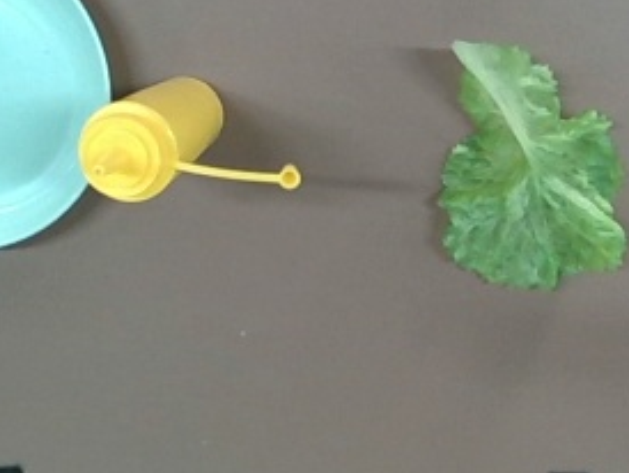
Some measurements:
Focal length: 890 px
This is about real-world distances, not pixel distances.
The segment joining the spot at pixel (391, 331) and the spot at pixel (253, 1) has a length of 22.8 centimeters.
The distance between the lens and the spot at pixel (391, 331) is 58.3 centimeters.
Seen from the camera, the spot at pixel (193, 14) lies at a depth of 53.6 centimeters.
The distance between the lens and the spot at pixel (253, 1) is 53.1 centimeters.
